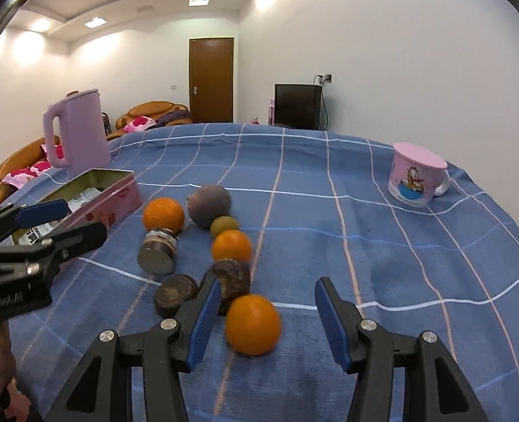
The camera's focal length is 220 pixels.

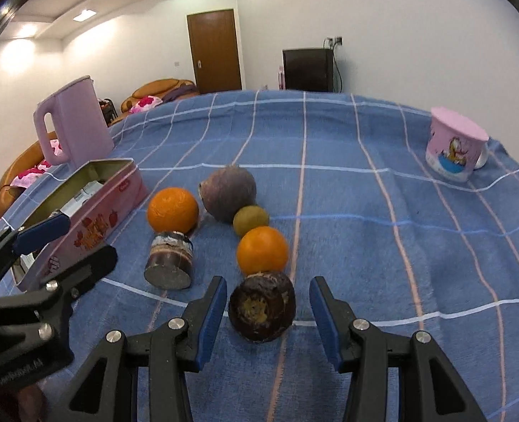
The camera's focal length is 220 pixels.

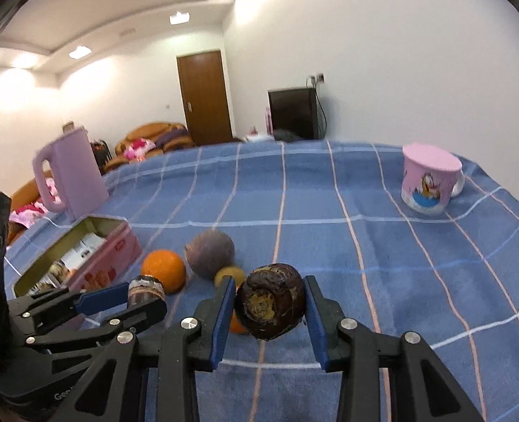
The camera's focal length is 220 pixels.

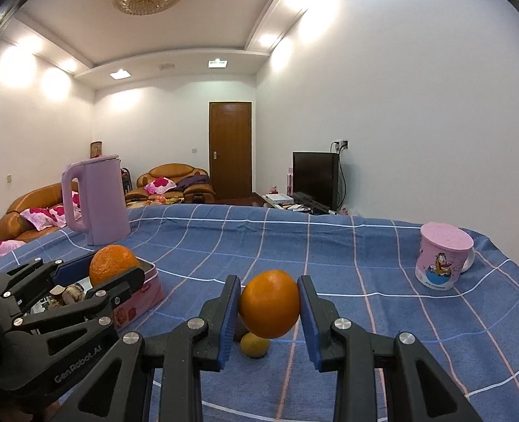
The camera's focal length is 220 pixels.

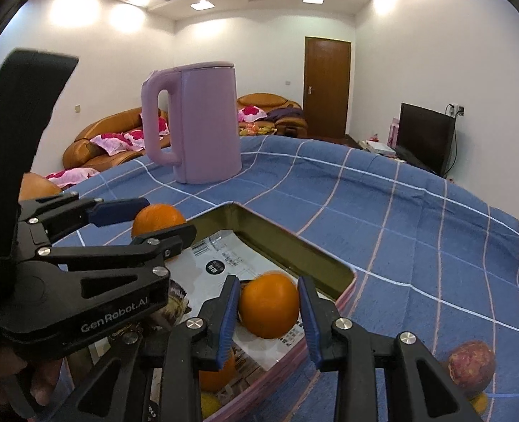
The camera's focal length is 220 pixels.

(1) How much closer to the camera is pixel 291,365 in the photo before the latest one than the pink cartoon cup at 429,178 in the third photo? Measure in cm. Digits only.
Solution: 7
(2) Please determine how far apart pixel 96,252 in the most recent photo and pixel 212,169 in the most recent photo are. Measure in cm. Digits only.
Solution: 31
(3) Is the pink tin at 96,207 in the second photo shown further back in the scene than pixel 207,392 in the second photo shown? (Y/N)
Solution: Y
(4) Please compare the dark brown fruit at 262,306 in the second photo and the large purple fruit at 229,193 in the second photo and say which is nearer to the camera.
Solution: dark brown fruit
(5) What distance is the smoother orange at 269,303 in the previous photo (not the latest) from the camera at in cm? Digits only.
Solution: 10
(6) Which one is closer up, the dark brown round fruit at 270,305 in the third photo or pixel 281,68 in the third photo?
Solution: dark brown round fruit at 270,305 in the third photo
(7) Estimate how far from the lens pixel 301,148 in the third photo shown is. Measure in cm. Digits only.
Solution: 39
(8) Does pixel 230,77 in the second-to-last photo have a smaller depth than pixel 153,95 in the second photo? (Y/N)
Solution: N
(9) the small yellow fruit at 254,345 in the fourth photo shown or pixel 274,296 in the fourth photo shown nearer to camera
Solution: pixel 274,296 in the fourth photo shown
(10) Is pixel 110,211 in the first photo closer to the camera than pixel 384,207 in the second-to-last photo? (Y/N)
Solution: Y
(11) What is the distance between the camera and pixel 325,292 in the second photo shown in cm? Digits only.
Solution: 9
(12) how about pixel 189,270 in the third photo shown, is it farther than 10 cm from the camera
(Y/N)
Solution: Y
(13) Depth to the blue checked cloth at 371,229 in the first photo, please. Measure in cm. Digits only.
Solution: 24
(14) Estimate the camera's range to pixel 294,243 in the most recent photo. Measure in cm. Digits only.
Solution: 18
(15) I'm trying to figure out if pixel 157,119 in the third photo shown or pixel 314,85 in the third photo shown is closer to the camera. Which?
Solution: pixel 314,85 in the third photo shown
